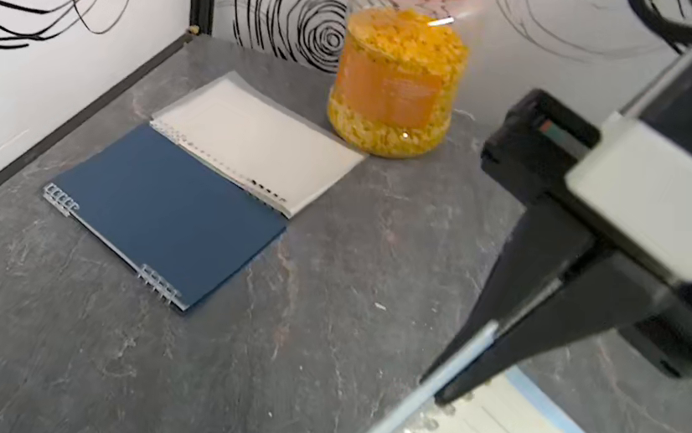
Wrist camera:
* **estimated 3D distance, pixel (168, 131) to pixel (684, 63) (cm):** 54.6
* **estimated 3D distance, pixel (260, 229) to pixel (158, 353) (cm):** 16.3
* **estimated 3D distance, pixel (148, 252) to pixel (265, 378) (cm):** 15.1
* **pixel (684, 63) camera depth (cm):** 16.0
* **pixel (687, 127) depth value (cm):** 15.5
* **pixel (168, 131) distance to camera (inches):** 24.7
